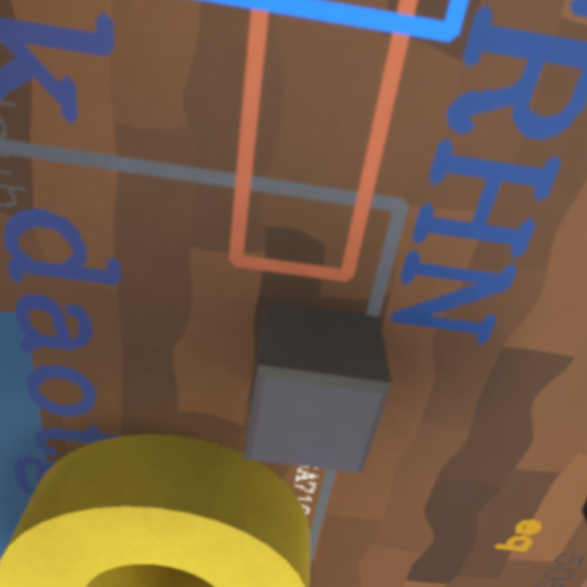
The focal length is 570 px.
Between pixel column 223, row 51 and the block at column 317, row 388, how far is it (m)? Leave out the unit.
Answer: 0.052
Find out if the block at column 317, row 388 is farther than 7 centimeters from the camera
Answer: yes
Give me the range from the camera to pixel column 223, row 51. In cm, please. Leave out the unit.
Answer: 8.3
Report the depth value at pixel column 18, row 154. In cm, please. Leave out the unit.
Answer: 9.2
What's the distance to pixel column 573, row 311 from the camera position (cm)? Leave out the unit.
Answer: 10.5
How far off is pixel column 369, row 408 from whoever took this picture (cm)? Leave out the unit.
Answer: 9.0
